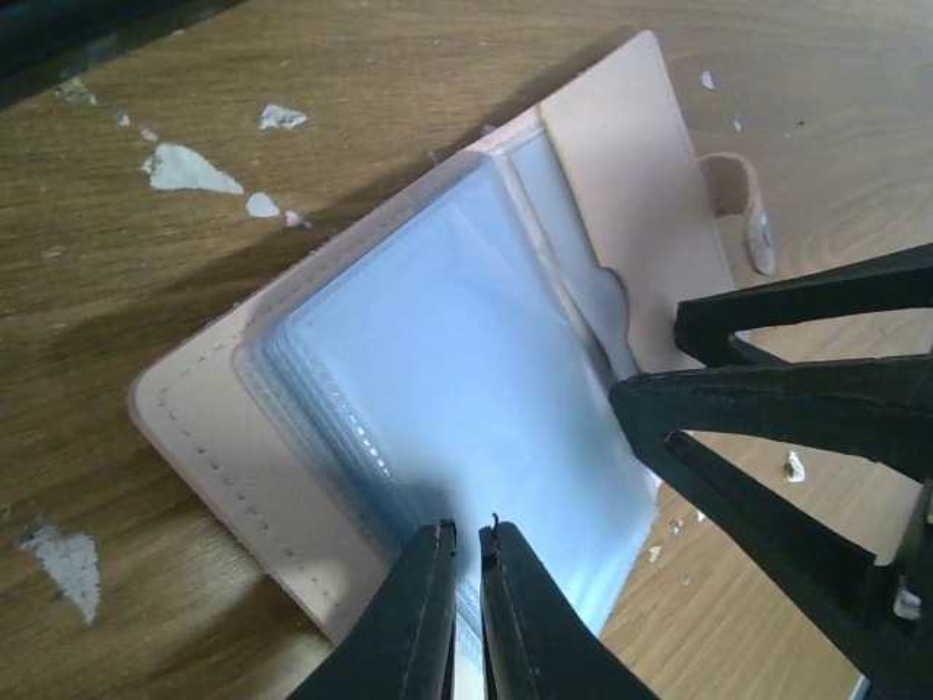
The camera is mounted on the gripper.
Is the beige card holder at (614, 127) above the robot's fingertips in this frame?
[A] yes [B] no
[A] yes
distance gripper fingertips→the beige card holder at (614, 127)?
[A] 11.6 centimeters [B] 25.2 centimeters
[A] 11.6 centimeters
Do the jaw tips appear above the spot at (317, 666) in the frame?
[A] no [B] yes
[B] yes
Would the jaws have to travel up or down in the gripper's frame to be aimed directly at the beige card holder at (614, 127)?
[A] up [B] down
[A] up
